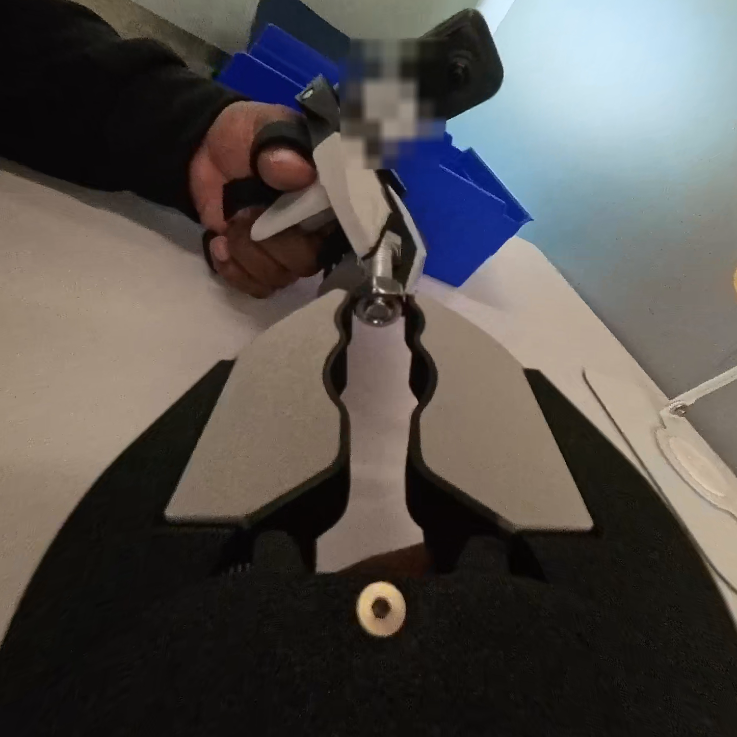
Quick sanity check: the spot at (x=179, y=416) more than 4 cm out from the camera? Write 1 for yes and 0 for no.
1
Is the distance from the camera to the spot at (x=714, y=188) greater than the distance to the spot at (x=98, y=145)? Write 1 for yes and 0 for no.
1
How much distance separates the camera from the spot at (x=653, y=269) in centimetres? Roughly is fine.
Approximately 57 cm
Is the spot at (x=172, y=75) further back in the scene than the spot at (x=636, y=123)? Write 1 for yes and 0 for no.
0
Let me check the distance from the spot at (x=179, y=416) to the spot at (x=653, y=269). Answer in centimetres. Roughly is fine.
Approximately 69 cm
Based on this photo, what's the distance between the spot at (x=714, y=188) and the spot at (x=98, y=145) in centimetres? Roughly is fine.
Approximately 70 cm
